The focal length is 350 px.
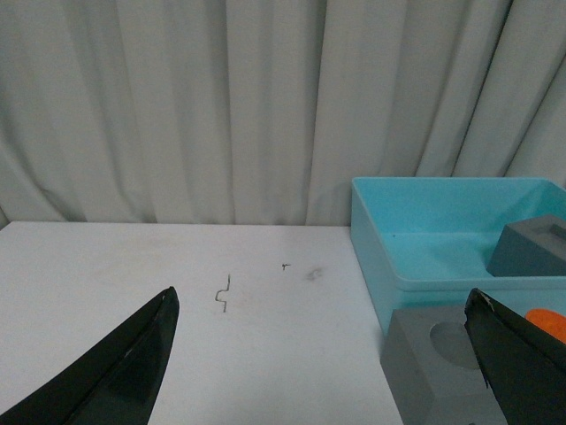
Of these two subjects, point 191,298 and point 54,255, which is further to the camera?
point 54,255

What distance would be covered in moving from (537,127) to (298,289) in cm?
41.7

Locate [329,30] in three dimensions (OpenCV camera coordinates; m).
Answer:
(0.056, -0.223, 0.419)

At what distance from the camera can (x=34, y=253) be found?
1.764ft

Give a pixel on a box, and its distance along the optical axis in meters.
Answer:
(451, 235), 0.590 meters

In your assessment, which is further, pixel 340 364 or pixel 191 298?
pixel 191 298

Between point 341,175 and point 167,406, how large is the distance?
1.249ft

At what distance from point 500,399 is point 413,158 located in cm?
50.0

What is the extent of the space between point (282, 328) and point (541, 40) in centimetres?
47.7

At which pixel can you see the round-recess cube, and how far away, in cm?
[433,367], 28.2 cm

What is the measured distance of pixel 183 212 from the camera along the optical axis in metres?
0.594

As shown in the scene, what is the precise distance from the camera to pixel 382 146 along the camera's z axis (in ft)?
1.714

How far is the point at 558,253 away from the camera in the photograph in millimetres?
411

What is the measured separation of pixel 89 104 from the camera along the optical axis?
0.473 m

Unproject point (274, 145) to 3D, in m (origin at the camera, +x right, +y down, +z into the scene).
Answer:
(-0.012, -0.105, 0.518)

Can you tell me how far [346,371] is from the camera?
37.1cm

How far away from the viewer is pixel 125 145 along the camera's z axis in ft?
1.725

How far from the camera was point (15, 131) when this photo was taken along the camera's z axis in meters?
0.513

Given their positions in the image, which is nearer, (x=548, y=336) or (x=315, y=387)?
(x=548, y=336)
